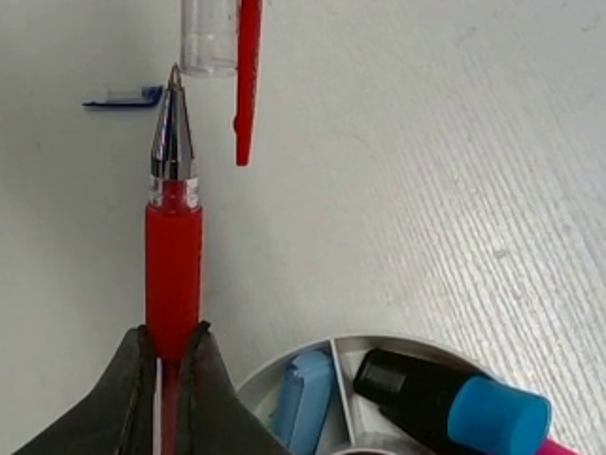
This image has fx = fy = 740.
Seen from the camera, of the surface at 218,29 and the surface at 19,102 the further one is the surface at 19,102.
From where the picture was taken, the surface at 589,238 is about 387 millimeters away.
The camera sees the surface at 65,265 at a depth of 418 millimeters.
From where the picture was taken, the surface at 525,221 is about 393 millimeters away.
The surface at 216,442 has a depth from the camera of 87 millimeters.
